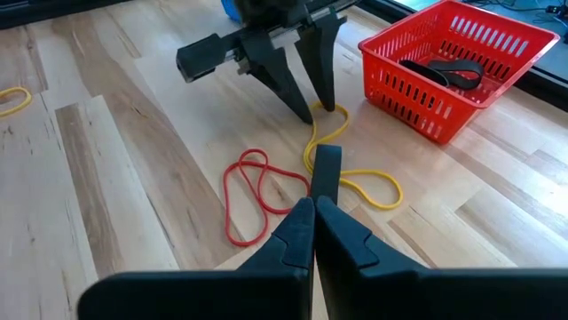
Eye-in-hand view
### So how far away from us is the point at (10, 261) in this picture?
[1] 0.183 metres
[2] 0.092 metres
[1]

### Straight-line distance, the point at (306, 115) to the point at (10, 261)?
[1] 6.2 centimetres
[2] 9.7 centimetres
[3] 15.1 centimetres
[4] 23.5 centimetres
[4]

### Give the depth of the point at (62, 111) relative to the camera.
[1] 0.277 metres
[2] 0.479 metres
[1]

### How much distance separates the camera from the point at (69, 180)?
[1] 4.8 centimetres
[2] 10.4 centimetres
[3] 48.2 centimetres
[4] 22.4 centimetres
[4]

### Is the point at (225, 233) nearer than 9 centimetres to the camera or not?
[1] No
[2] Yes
[1]

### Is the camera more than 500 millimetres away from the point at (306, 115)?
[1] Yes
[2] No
[2]

